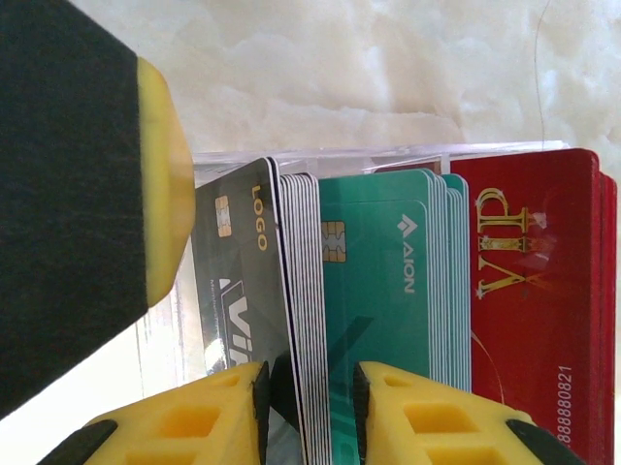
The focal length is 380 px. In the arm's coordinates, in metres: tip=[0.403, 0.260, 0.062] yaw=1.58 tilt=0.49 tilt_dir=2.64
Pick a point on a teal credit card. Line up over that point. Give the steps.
Teal credit card: pixel (375, 228)
Going straight down, the gripper lands at: (313, 380)
Error right in the image ~ 0.015 m
Error up in the image ~ 0.037 m
Image right, in the arm's axes = (cos(yaw), sin(yaw)) = (cos(1.58), sin(1.58)) = (-0.009, 1.000)
Image up, in the arm's axes = (-sin(yaw), cos(yaw)) = (-1.000, -0.009)
Move = error right * image right + error up * image up = 0.015 * (-0.009, 1.000) + 0.037 * (-1.000, -0.009) = (-0.037, 0.015) m
New position = tip + move = (0.403, 0.260) + (-0.037, 0.015) = (0.366, 0.275) m
Distance to move = sqrt((-0.037)**2 + 0.015**2) = 0.040 m
Lined up before moving (within 0.02 m)? 0.040 >= 0.02, so no
